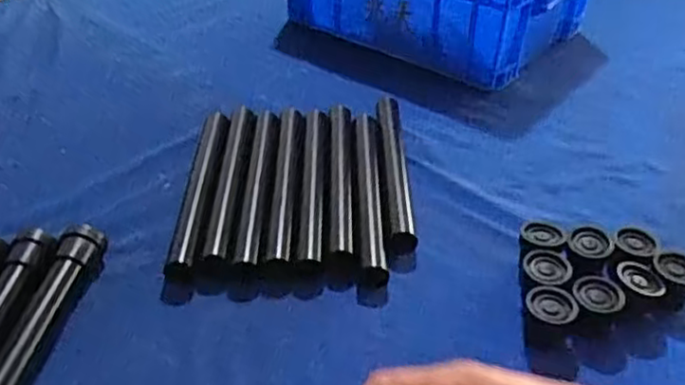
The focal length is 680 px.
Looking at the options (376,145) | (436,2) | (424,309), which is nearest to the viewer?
(424,309)

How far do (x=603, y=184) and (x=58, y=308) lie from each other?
490 millimetres

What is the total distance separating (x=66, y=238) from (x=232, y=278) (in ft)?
0.433

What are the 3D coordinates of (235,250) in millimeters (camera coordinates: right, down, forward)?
(-84, 46, 534)

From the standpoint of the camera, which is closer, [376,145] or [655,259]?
[655,259]

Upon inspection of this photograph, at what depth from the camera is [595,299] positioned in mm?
487

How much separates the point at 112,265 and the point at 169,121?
0.206m

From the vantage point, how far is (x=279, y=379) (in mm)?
457

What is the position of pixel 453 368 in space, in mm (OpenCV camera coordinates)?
(58, 92, 356)

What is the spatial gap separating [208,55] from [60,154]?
21.3cm

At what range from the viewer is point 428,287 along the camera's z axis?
0.535 m

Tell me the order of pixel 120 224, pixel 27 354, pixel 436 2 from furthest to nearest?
pixel 436 2, pixel 120 224, pixel 27 354

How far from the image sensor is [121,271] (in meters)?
0.537

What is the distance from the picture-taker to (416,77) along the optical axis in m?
0.812

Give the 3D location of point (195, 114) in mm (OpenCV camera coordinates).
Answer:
(-152, -81, 706)

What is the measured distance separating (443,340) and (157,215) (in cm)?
26.6

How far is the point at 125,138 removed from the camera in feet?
2.263

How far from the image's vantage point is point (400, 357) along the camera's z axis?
48.4cm

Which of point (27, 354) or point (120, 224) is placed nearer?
point (27, 354)

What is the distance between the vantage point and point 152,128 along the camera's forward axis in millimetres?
698

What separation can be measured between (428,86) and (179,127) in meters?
0.294

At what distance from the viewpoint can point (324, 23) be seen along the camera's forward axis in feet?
2.797

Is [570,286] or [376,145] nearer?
[570,286]
